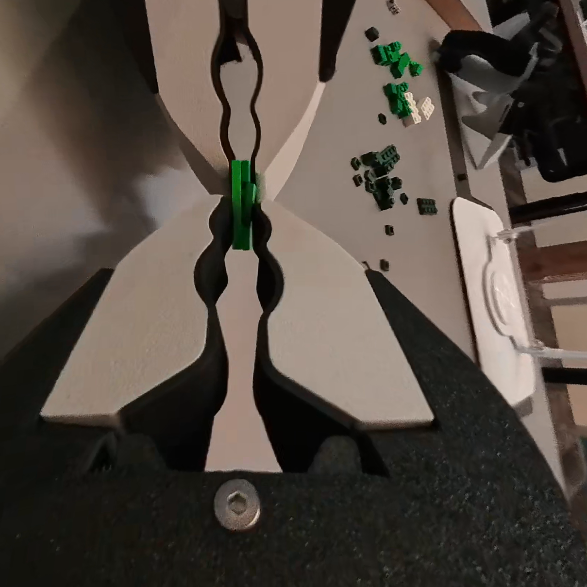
The spot at (477, 131) — depth? Reply in plain English. It's about 516 mm away.
At what distance from the camera does the spot at (408, 12) appear? Reply in plain English. 445 mm from the camera.
What is the depth value of the spot at (529, 181)? Reply in plain English. Close to 3586 mm.
What's the distance from my viewpoint to the spot at (416, 199)? Reply in plain English. It's roughly 387 mm from the lens.
How far is the spot at (562, 425) to the spot at (408, 12)? Reply in plain English. Looks like 3538 mm.
Work out how far the spot at (562, 425) is from the camera's viewpoint. Reply in plain English. 3278 mm.
